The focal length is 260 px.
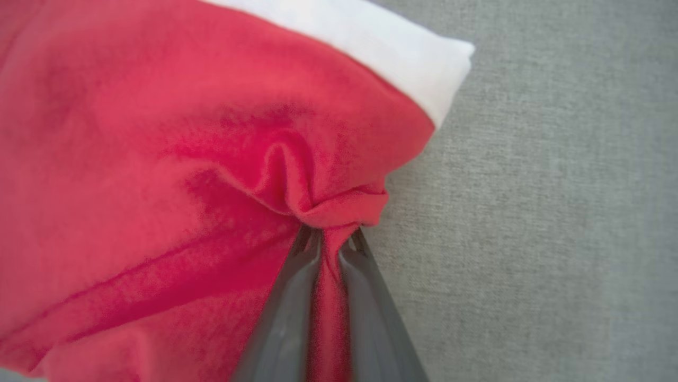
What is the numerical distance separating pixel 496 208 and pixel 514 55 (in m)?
0.066

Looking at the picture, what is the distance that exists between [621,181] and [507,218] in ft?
0.160

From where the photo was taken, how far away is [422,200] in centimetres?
10.5

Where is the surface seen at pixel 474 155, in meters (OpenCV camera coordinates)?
(0.055, -0.022, 0.105)

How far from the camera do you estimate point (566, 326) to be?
0.322 feet

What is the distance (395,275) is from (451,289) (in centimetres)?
2.2

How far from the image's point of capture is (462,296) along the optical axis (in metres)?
0.102

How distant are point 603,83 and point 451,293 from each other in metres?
0.108

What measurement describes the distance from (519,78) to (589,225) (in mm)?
65

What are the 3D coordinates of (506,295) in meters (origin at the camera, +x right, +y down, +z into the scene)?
(0.065, 0.033, 0.101)

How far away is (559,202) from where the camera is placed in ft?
0.329

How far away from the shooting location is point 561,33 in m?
0.106

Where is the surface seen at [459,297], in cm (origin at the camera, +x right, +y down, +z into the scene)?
(4.7, 3.4, 10.2)

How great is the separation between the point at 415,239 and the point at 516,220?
4.0 centimetres

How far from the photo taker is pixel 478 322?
0.332ft

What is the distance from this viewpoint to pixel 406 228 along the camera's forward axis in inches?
4.15

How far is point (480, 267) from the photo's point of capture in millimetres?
102

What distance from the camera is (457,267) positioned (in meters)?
0.103
